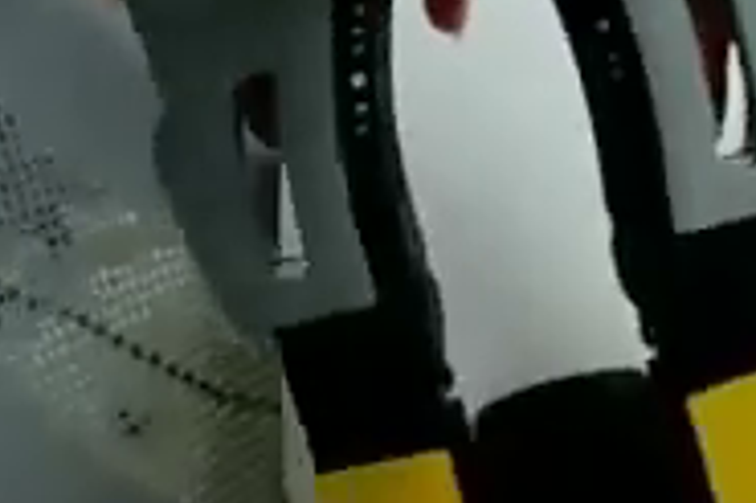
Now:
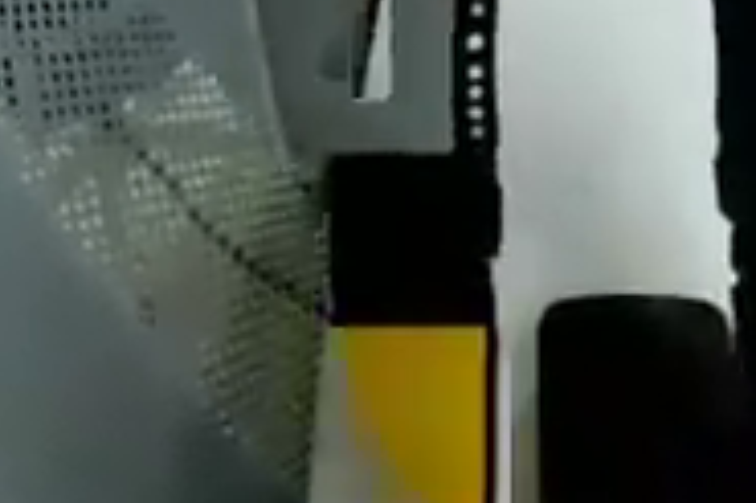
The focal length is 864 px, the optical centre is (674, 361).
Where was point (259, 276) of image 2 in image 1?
[226, 401]
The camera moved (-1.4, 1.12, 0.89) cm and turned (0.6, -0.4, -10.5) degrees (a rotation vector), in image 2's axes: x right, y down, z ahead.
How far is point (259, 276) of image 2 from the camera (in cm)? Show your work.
Match in image 1: (226, 401)
Lens distortion: too large to triangulate
Depth by eye ≈ 18.8 cm
